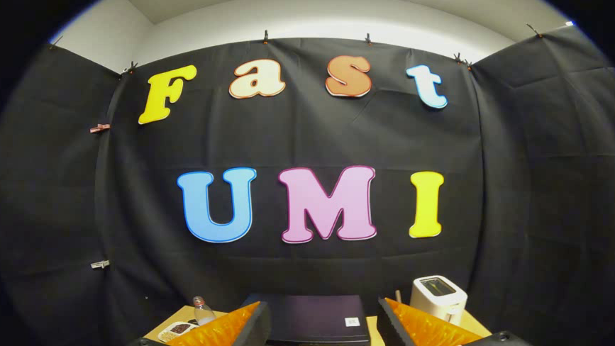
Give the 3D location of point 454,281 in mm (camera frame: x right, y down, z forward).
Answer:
(647, 534, 739)

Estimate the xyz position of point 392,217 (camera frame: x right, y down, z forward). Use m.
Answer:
(0.311, 0.182, 0.781)

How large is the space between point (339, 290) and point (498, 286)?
77.1cm

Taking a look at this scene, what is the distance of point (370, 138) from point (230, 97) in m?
0.580

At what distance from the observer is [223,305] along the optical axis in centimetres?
72.6

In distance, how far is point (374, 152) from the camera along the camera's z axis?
815 millimetres

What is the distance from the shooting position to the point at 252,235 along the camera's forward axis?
0.772m

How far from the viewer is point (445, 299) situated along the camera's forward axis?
493mm

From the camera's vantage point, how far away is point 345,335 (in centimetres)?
38.6

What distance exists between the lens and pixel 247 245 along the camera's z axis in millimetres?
767

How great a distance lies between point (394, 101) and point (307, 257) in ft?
2.532

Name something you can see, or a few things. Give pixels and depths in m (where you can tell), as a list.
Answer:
- toaster oven (312, 339)
- small dish (177, 330): 0.524 m
- bottle (203, 310): 0.503 m

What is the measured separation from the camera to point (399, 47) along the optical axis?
88.4cm

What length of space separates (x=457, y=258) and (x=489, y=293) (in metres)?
0.315

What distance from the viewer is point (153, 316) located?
0.692m
